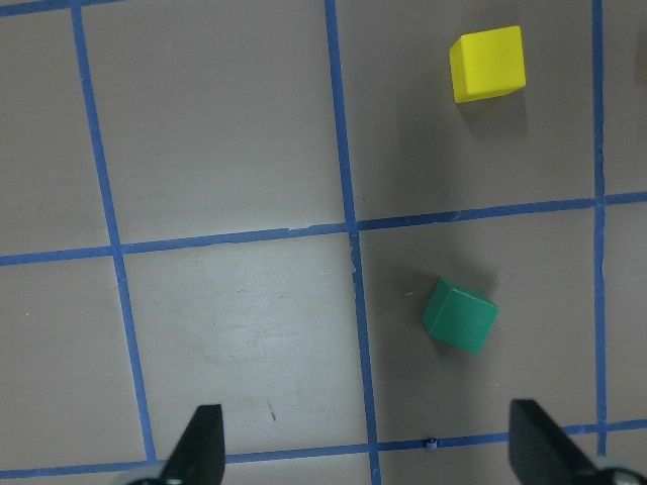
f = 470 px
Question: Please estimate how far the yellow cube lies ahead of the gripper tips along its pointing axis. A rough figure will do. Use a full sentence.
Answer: Moving straight along its axis, the tool tip reaches the level of the yellow cube after 25 cm.

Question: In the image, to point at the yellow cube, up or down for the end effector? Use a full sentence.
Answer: To be aimed dead at the yellow cube, I should move in my camera view up.

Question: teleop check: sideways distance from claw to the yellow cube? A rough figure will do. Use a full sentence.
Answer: The left-right offset of the yellow cube with respect to the end effector is 12 cm to the right.

